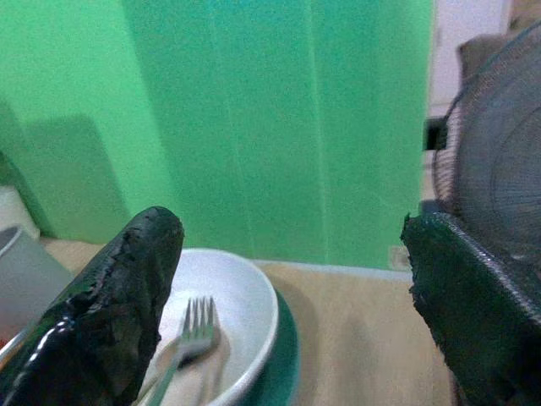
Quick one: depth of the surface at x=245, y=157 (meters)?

0.318 m

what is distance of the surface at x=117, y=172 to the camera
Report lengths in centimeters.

39.3 cm

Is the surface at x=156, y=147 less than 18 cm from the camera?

nope

